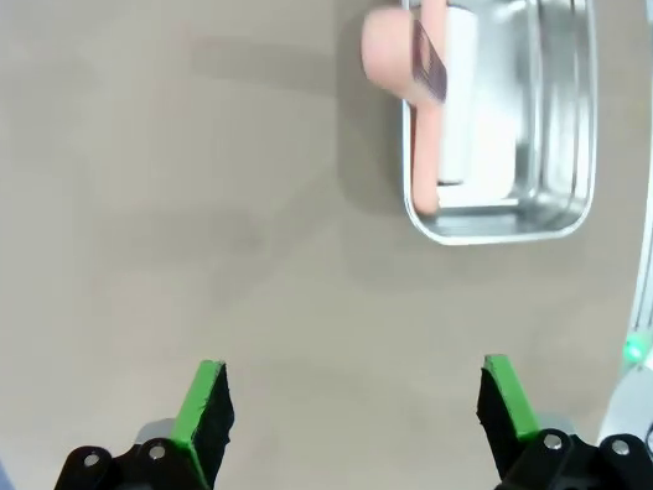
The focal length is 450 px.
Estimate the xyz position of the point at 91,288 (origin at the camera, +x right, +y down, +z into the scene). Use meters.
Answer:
(-0.160, 0.030, 0.277)

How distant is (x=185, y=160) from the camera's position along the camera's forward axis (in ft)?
0.874

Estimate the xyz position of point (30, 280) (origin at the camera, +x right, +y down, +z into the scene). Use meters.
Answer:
(-0.209, 0.025, 0.269)

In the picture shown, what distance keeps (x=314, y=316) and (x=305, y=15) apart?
19.6cm

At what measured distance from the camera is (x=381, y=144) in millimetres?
279

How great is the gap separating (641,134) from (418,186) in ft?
0.747

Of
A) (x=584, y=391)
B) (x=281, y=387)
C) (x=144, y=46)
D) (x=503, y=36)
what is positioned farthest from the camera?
(x=584, y=391)

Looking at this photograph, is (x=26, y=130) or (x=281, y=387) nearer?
(x=26, y=130)

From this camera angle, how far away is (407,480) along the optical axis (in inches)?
13.83

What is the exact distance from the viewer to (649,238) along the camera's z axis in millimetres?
493

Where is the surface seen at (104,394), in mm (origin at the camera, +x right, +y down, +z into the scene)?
(-166, 111, 297)

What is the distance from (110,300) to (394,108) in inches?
8.90

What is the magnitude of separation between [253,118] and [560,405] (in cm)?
35.3

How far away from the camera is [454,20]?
0.720 feet

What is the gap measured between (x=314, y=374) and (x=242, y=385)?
52mm

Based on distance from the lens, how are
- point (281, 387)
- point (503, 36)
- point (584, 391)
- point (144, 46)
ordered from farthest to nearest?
point (584, 391) → point (281, 387) → point (503, 36) → point (144, 46)

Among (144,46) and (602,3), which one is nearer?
(144,46)

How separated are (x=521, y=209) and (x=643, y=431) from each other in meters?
0.439

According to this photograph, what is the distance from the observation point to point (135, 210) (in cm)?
26.9

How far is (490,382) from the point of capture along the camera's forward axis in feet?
0.414

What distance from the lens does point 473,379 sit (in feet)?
1.092

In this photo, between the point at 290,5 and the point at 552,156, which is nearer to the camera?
the point at 290,5

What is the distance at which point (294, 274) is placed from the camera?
11.52 inches
